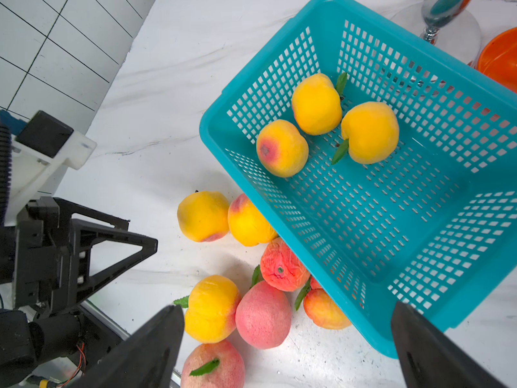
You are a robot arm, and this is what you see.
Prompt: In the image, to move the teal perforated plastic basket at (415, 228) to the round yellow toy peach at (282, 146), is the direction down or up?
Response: up

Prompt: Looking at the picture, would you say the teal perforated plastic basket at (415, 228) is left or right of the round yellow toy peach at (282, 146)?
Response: right

